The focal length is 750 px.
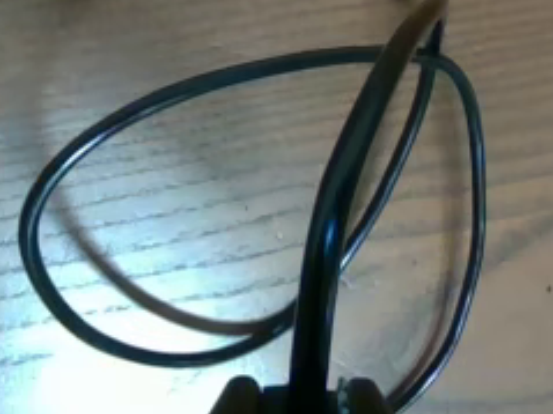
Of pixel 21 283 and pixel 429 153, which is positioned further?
pixel 429 153

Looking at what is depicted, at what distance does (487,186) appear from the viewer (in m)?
0.250

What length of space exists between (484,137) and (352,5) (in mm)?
64

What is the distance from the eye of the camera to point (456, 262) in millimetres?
254

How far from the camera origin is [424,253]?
250mm

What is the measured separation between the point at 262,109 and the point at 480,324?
4.38 inches

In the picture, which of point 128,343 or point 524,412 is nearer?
point 128,343

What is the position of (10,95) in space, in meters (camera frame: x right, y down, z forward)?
(-0.071, -0.030, 0.202)

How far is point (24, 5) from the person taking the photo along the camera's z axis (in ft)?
0.643

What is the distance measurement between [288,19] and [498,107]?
0.078 metres

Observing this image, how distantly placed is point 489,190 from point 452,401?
7.7 centimetres

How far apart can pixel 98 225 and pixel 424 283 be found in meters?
0.108

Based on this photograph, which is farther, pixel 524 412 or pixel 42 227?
pixel 524 412

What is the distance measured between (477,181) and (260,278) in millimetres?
78

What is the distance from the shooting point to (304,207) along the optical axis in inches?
9.21

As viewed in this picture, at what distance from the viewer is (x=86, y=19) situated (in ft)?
0.660

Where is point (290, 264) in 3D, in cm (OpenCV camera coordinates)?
(0.5, 1.8, 23.8)

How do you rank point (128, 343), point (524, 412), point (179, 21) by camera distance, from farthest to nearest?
point (524, 412)
point (128, 343)
point (179, 21)

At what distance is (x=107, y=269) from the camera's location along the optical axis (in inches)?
8.74

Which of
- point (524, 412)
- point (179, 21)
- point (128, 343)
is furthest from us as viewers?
point (524, 412)

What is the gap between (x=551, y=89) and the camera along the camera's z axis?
0.809ft

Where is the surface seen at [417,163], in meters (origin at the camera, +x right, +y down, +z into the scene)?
(0.046, -0.014, 0.240)

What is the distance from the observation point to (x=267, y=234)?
0.233 m
